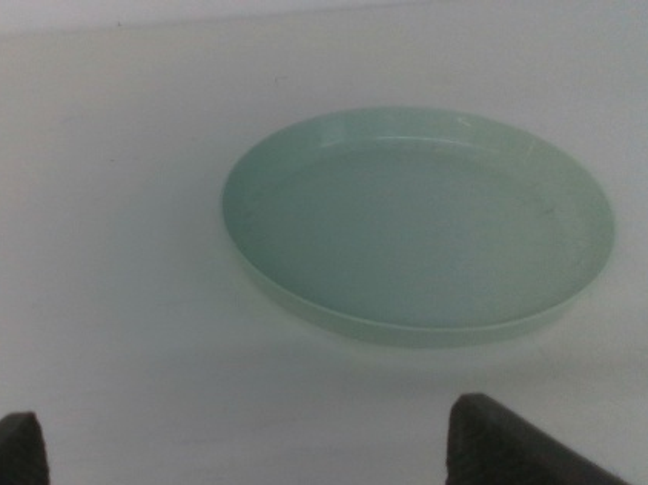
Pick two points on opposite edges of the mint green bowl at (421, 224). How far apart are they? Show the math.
Physical size ≈ 18.8 cm
Edge pixels: (228, 227), (613, 227)
Size in the image = 613 - 228 = 385 px
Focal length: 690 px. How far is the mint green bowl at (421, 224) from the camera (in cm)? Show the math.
Distance = focal length × physical size / size in the image = 690 × 18.8 / 385 = 33.7 cm
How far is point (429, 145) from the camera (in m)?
0.410
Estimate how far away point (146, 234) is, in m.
0.371
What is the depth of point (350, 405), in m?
0.278
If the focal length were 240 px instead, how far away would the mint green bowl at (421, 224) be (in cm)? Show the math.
Distance = focal length × physical size / size in the image = 240 × 18.8 / 385 = 11.7 cm
